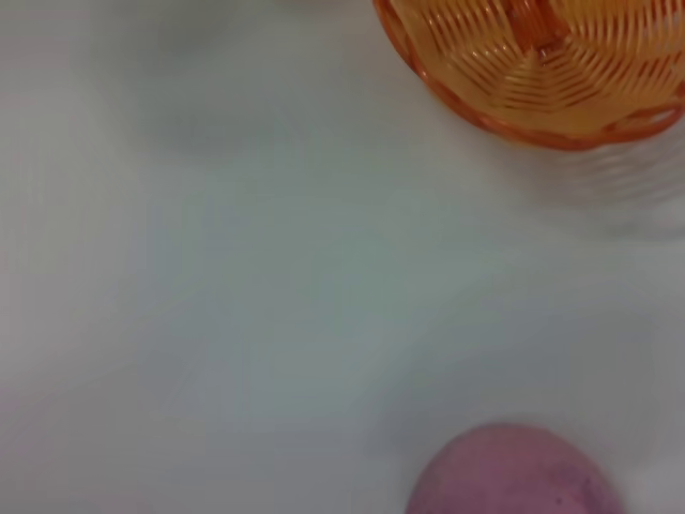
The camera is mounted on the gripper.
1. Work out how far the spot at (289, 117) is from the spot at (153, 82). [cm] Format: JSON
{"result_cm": 5.7}
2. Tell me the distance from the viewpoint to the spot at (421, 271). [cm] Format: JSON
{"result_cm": 23.0}
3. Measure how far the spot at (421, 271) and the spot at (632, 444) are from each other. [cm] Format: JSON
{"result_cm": 8.8}
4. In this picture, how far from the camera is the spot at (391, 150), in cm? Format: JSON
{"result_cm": 24.3}
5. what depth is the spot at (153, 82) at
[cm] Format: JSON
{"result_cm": 25.7}
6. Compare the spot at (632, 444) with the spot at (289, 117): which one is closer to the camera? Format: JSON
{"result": "spot at (632, 444)"}
